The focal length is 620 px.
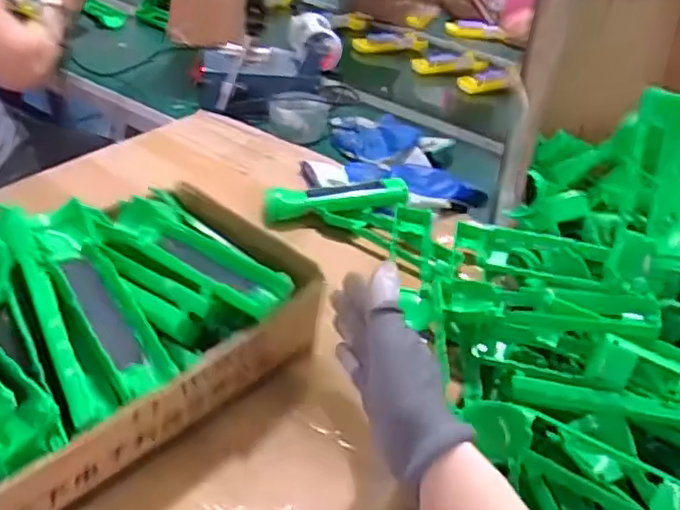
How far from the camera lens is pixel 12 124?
3.548 ft

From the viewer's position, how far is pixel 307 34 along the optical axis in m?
0.921

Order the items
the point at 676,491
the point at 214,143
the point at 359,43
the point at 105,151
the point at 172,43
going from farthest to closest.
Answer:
the point at 359,43 > the point at 172,43 > the point at 214,143 > the point at 105,151 > the point at 676,491

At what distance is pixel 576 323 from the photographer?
1.653 ft

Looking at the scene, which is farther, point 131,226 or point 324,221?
point 324,221

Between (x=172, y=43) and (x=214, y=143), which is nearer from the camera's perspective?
(x=214, y=143)

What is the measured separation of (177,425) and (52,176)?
394mm

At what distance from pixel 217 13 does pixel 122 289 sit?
66.9 centimetres

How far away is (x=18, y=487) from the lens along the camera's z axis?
1.069ft

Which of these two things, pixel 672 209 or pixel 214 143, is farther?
pixel 214 143

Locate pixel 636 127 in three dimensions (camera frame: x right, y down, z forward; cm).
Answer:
(23.9, -10.3, 51.4)

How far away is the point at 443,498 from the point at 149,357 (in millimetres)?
214

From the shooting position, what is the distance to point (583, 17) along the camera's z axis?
2.677ft

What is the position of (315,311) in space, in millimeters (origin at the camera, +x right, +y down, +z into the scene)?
(-20, 46, 508)

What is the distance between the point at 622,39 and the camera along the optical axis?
0.787 metres

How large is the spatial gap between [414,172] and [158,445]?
47.1 cm

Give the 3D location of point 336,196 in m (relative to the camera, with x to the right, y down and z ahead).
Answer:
(-0.004, -0.066, 0.702)

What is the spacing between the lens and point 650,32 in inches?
29.86

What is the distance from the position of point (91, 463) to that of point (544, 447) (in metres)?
0.345

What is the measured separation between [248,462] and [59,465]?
13.5 cm

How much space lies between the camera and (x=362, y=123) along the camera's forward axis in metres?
0.935

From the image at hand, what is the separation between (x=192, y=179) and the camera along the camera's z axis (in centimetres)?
75.8

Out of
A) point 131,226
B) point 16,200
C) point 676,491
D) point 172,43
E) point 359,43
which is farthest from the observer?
point 359,43
